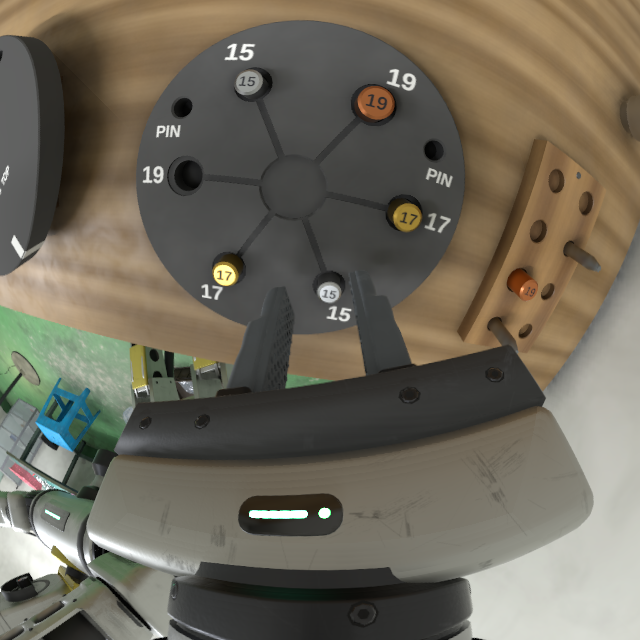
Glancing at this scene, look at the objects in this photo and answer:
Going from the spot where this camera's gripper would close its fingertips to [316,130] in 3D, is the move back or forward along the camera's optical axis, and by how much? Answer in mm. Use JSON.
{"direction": "back", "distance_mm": 21}

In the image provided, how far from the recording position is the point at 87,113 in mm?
124

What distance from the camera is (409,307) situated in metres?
0.23

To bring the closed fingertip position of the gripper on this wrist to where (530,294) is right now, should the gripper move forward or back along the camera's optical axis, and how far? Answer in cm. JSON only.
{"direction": "forward", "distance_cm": 2.4}

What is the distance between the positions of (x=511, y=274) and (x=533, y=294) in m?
0.02

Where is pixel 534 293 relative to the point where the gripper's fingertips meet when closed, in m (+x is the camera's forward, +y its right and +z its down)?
(0.023, 0.165, -0.007)

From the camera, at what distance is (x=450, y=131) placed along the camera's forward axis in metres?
0.13

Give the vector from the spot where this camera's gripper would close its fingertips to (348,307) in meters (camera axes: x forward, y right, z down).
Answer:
(0.044, 0.019, 0.005)

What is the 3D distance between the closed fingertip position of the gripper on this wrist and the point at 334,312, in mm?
47

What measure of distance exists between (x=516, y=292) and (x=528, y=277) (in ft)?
0.05

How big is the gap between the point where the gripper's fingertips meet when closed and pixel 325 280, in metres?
0.03

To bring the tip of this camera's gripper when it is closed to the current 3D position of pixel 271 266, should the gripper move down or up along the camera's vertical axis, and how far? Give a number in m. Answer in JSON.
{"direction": "up", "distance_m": 0.021}

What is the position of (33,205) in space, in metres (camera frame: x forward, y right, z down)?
(0.108, -0.189, -0.076)

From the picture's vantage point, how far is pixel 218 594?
0.081 ft

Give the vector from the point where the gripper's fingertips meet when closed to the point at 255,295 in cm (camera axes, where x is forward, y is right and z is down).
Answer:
(3.8, -4.4, -0.3)

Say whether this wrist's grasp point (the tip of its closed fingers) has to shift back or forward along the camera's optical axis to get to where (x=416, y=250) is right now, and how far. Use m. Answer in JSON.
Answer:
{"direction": "forward", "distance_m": 0.019}

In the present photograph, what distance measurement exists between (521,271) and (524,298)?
0.02 meters

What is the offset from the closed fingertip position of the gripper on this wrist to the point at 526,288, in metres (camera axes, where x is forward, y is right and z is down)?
(0.021, 0.154, -0.010)

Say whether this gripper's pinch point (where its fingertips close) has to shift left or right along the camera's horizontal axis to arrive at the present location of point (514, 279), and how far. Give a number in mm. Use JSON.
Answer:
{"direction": "right", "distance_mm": 150}

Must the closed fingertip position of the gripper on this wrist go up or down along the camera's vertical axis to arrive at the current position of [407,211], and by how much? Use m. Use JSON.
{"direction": "up", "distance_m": 0.047}
